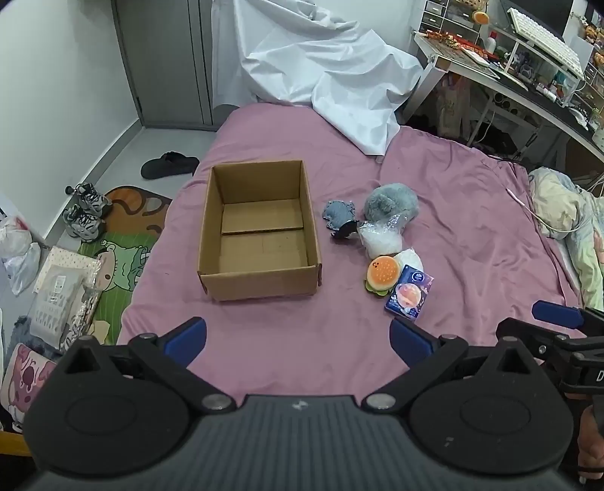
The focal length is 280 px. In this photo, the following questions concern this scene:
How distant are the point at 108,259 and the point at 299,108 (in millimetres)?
881

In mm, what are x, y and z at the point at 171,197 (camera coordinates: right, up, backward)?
(-544, 234, -1095)

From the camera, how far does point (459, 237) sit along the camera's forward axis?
47.2 centimetres

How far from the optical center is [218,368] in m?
0.356

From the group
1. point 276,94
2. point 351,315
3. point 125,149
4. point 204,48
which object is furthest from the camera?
point 125,149

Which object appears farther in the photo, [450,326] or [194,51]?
[194,51]

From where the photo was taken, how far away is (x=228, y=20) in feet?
1.832

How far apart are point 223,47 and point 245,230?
2.010 ft

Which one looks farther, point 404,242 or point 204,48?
point 204,48

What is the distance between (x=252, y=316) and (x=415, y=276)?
0.813 feet

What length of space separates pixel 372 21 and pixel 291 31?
0.354 meters

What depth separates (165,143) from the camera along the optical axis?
1.305 metres

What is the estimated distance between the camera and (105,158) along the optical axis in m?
1.167

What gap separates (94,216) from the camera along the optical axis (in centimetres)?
94.0

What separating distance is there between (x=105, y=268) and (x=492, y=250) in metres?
1.201

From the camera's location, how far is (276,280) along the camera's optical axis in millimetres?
351

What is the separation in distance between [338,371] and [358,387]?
0.119 feet

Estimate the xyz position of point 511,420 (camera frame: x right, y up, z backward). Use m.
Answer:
(0.049, -0.038, -0.041)

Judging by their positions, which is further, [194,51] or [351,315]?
[194,51]

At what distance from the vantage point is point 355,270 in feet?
1.444

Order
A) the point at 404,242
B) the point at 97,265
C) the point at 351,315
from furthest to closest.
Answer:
the point at 97,265 → the point at 404,242 → the point at 351,315

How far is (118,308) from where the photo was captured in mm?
819

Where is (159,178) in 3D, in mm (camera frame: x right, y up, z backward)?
(-644, 344, -1153)
